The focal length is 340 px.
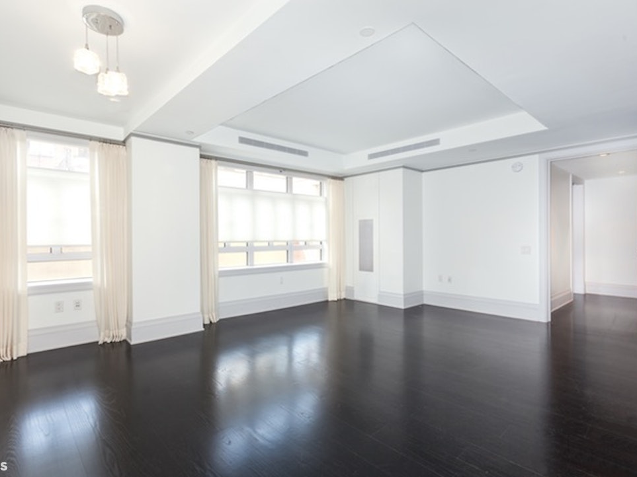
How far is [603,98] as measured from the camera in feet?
10.9

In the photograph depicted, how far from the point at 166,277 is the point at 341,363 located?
263 centimetres

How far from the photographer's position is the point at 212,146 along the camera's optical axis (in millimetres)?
4903

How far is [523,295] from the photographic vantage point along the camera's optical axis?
5.63 metres

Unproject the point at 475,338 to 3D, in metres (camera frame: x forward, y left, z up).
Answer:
(4.55, -2.07, -1.32)

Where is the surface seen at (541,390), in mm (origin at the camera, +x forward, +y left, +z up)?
(3029, -1952, -1337)

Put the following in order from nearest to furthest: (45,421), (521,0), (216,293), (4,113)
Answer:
(521,0), (45,421), (4,113), (216,293)

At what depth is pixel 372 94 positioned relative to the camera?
382cm

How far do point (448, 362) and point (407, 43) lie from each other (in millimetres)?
3125

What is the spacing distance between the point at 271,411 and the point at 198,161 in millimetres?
3609

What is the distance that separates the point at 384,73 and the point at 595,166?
5.44 m

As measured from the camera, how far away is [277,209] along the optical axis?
6430 millimetres

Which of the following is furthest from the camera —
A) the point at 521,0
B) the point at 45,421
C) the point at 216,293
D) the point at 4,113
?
the point at 216,293

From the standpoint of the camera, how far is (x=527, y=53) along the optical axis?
100 inches

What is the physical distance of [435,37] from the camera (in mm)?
2346

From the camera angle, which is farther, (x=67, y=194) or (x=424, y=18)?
(x=67, y=194)

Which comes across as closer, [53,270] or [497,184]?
[53,270]

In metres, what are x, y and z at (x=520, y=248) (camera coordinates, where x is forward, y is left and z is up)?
(5.67, -3.31, -0.16)

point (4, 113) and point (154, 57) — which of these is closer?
point (154, 57)

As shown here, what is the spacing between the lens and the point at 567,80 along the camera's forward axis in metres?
2.97

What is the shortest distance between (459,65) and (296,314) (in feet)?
14.3

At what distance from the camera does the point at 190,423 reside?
253 centimetres

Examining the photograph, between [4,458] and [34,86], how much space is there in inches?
129
